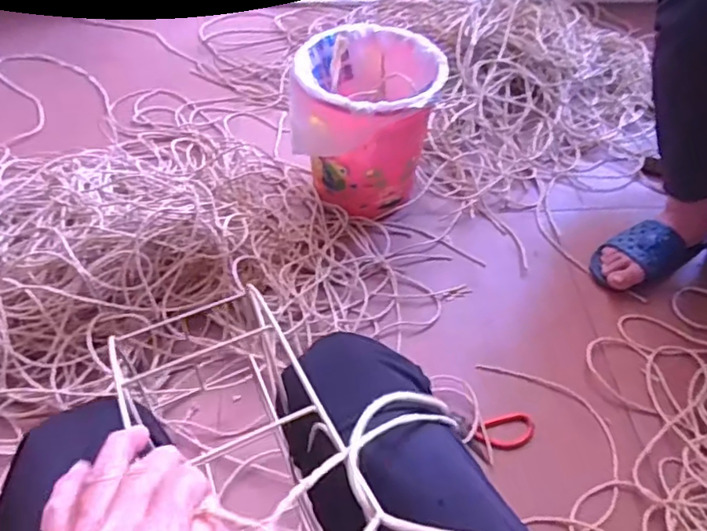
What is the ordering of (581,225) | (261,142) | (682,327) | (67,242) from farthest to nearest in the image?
(261,142) > (581,225) > (682,327) > (67,242)

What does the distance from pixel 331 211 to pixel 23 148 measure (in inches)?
24.15

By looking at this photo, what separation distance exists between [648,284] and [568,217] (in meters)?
0.19

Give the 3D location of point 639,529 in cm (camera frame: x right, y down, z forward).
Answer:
(36.3, 33.4, 75.6)

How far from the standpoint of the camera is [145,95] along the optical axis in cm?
126.6

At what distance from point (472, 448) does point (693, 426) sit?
1.032 ft

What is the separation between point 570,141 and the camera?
3.933ft

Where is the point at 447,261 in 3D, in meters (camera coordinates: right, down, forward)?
(0.163, -0.006, 1.035)

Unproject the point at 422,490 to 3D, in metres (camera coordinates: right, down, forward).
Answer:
(0.043, 0.140, 0.372)

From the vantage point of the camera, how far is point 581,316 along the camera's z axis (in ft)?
3.15

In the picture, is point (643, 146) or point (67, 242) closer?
point (67, 242)

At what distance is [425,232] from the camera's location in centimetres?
106.8

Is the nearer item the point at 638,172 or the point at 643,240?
the point at 643,240

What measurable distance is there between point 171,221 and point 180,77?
57.1 cm

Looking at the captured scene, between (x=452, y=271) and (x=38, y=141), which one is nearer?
(x=452, y=271)

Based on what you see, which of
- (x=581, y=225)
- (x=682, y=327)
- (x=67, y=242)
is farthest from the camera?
(x=581, y=225)

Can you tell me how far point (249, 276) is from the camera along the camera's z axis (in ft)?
3.18

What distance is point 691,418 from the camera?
85.0 centimetres

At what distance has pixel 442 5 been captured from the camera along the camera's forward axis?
143.8cm

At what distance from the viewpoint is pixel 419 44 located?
3.212 feet

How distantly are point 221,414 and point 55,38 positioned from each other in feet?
3.38

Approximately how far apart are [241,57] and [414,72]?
537 millimetres

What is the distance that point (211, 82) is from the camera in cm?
130.4
